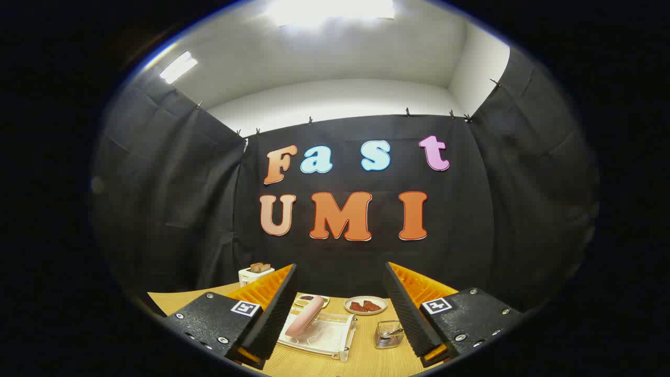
**I want to know how far the point at (258, 191) is from the point at (440, 140). Measure in cm.**
about 127.0 cm

**I want to know how far the point at (278, 95) is from the point at (234, 228). Measure in cm.**
about 189.0 cm

**I want to know how far the point at (426, 253) is from the point at (416, 89). Measure in cm.**
about 202.0 cm

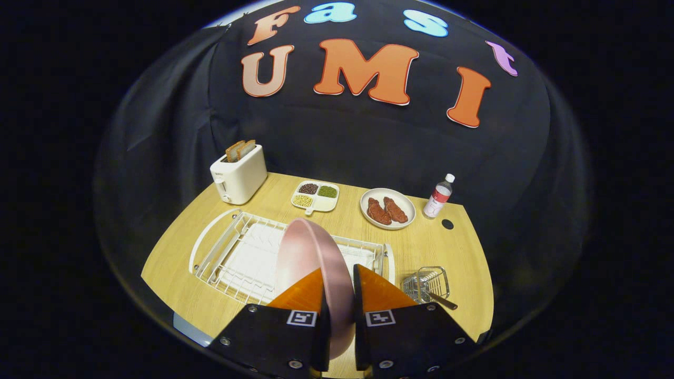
**I want to know how far the point at (300, 75) is from the white toaster at (239, 177). Measure in cm.**
about 46.8 cm

**I want to know how far the point at (362, 88) is from the small bottle at (439, 197). Measure in cm.**
about 48.1 cm

**I want to know how far the point at (412, 87) is from the point at (195, 172). Measure in cm.**
about 107.6 cm

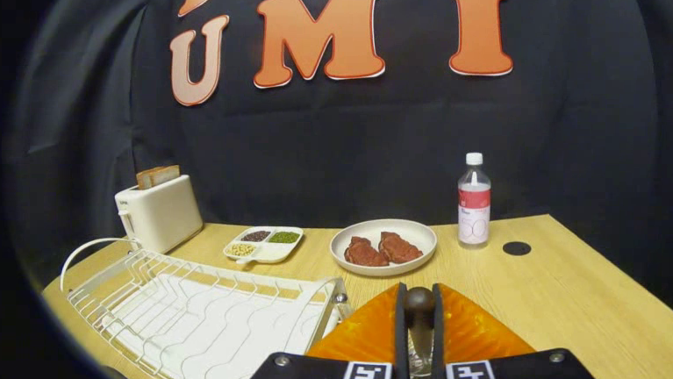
**I want to know how far the point at (424, 81) is from the orange plate at (374, 337). Measure in cm.**
about 59.2 cm

**I want to know how far the spoon at (420, 311) is from the point at (286, 100). Measure in cm.**
about 65.1 cm

**I want to know how far the point at (450, 209) is from the point at (568, 170). Measure in cm.**
about 31.0 cm

